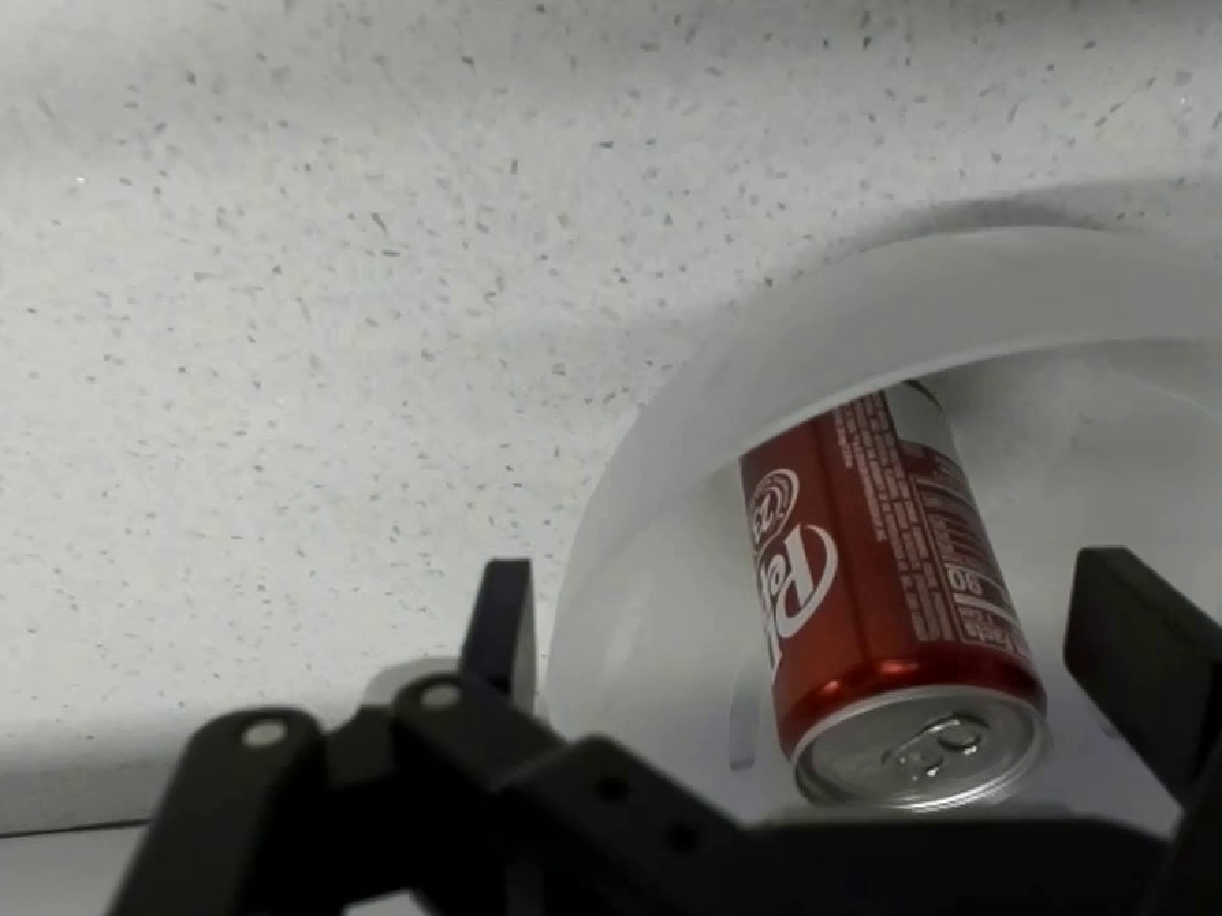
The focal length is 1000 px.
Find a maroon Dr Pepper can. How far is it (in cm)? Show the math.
Location: (879, 589)
Edges: (770, 654), (999, 571)
Apparent span = sqrt((999 - 770)**2 + (654 - 571)**2) = 244 px
Actual span ~ 5.4 cm
Distance = focal length * actual span / apparent span = 1000 * 5.4 / 244 = 22.1 cm
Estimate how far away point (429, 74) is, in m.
0.212
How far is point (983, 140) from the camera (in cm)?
22.6
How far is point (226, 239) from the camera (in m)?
0.239
